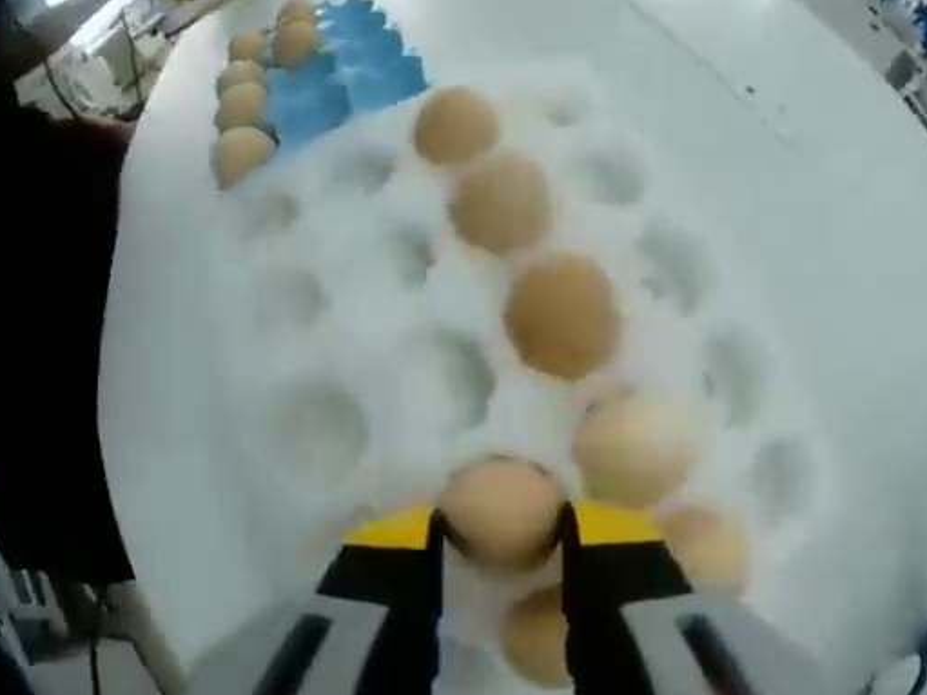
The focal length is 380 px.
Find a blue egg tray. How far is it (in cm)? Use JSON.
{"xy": [363, 71], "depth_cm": 18.8}
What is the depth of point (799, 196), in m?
0.192
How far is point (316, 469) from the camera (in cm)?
12.4
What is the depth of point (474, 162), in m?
0.150
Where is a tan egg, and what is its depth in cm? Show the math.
Position in the image: (561, 316)
Edge pixels: (537, 265), (590, 370)
Size in the image = sqrt((590 - 537)^2 + (370 - 265)^2) = 118 px
Actual size ≈ 4.0 cm
Distance from the camera = focal length * actual size / size in the image = 380 * 4.0 / 118 = 12.9 cm
